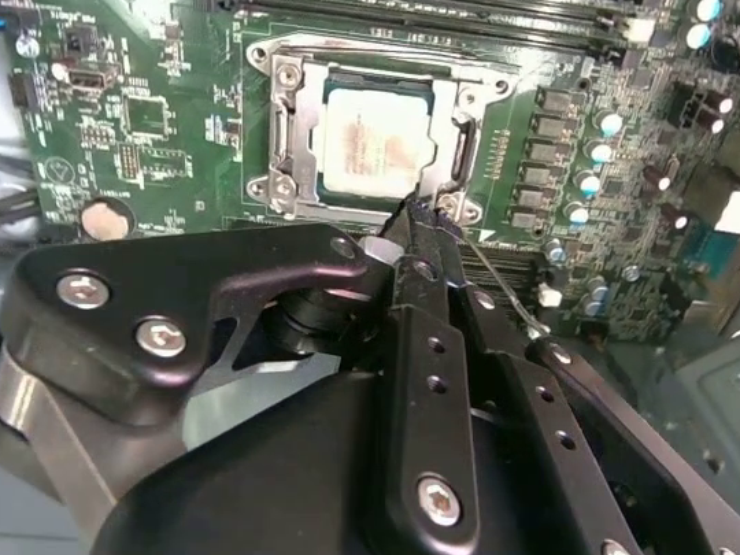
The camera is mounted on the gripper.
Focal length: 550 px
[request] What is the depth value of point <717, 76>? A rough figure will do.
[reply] 8 inches
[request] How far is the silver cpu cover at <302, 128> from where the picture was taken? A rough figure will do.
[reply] 8 inches
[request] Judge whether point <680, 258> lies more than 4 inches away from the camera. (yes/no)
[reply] yes
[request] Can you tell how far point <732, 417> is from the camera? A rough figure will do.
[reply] 8 inches
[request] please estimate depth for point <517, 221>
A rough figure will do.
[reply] 9 inches
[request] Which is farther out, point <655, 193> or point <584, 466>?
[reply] point <655, 193>
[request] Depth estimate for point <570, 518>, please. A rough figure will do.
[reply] 3 inches
